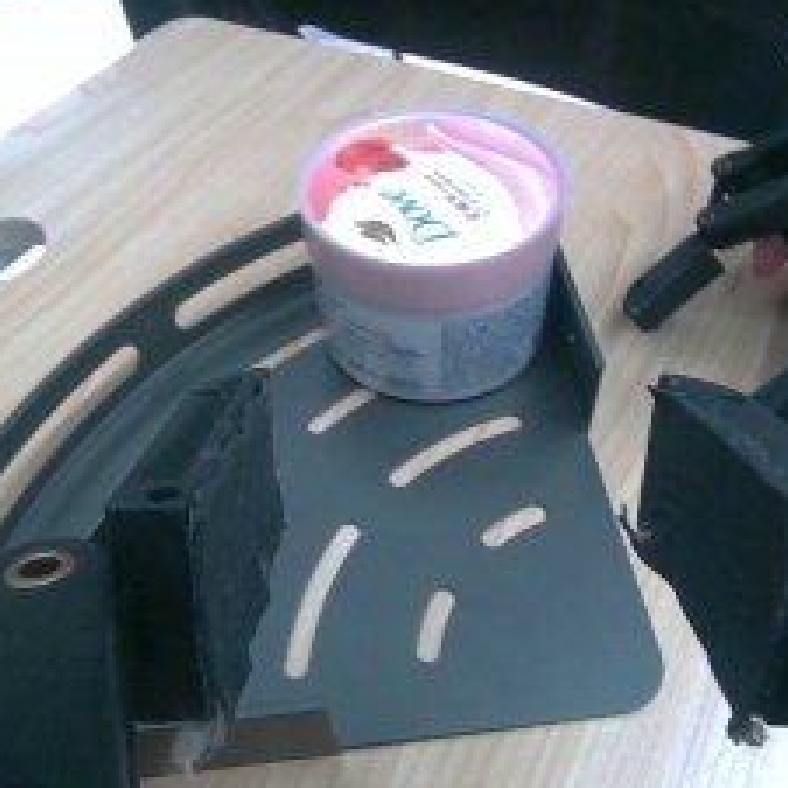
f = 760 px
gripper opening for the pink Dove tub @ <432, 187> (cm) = 9
